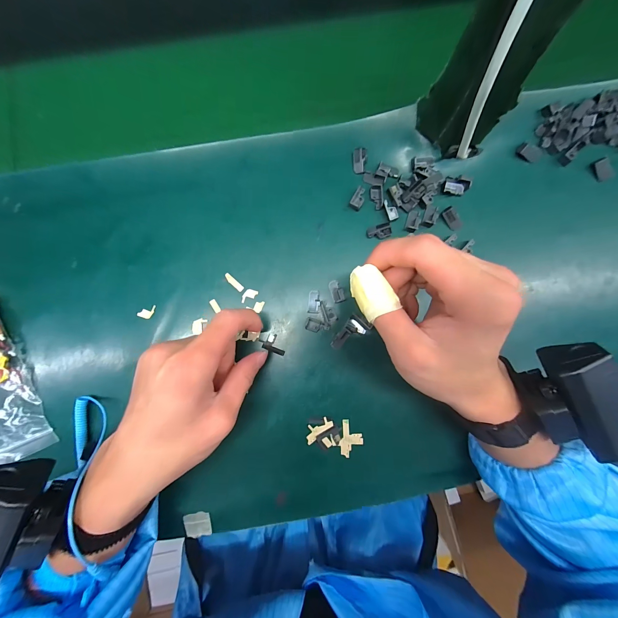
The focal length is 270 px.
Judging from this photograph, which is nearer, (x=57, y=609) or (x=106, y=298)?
(x=57, y=609)

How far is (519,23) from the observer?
0.16 meters

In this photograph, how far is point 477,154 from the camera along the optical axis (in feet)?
0.89

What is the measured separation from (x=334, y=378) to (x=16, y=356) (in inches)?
11.58

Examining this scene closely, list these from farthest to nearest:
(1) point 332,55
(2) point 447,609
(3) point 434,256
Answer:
(1) point 332,55 > (2) point 447,609 > (3) point 434,256

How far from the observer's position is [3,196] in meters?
0.26

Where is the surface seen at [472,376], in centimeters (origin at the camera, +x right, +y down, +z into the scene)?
(9.6, 4.0, 16.0)

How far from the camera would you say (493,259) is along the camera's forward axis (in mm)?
267

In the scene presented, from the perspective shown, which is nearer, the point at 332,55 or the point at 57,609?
the point at 57,609

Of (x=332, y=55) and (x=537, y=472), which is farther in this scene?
(x=332, y=55)

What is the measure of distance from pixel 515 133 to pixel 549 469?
11.87 inches

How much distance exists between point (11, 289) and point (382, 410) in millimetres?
374

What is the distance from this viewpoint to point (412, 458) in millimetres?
251

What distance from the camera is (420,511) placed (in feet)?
1.28

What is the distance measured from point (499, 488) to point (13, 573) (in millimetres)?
336

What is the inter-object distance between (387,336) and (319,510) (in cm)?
18.5

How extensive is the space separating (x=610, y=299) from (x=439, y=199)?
0.19 m

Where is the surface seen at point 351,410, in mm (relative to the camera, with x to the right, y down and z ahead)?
(39, 94, 252)

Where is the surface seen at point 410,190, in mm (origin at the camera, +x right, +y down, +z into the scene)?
(96, -111, 256)

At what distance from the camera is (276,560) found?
325 mm

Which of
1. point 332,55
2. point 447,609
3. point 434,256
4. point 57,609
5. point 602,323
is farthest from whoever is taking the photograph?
point 332,55

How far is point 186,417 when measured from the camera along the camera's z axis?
166 millimetres

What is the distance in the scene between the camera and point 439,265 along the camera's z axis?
0.469ft
